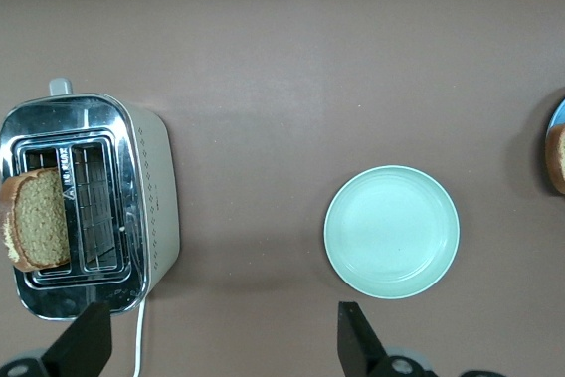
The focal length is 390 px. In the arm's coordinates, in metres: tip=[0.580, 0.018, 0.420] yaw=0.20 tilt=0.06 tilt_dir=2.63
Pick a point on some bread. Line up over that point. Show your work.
Bread: pixel (33, 225)
Going straight down, the gripper lands at: (256, 190)
Gap right in the image ≈ -0.224 m
Gap up in the image ≈ -0.008 m
Image right, in the arm's axes = (cos(yaw), sin(yaw)) = (cos(0.20), sin(0.20)) = (0.980, 0.199)
Image up, in the arm's axes = (-sin(yaw), cos(yaw)) = (-0.199, 0.980)
Move = gap right × image right + gap up × image up = -0.224 × (0.980, 0.199) + (-0.008) × (-0.199, 0.980) = (-0.218, -0.052) m
Goal = tip + move = (0.580, 0.018) + (-0.218, -0.052) = (0.362, -0.034) m
Length of the move = √((-0.218)² + (-0.052)²) = 0.224 m
Lined up to begin with (within 0.02 m)? 0.224 ≥ 0.02, so no
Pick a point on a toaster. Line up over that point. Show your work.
Toaster: pixel (105, 145)
Going straight down, the gripper lands at: (256, 190)
Gap right in the image ≈ -0.155 m
Gap up in the image ≈ 0.073 m
Image right, in the arm's axes = (cos(yaw), sin(yaw)) = (cos(0.20), sin(0.20)) = (0.980, 0.199)
Image up, in the arm's axes = (-sin(yaw), cos(yaw)) = (-0.199, 0.980)
Move = gap right × image right + gap up × image up = -0.155 × (0.980, 0.199) + 0.073 × (-0.199, 0.980) = (-0.166, 0.041) m
Goal = tip + move = (0.580, 0.018) + (-0.166, 0.041) = (0.414, 0.059) m
Length of the move = √((-0.166)² + 0.041²) = 0.171 m
Lined up to begin with (within 0.02 m)? 0.171 ≥ 0.02, so no
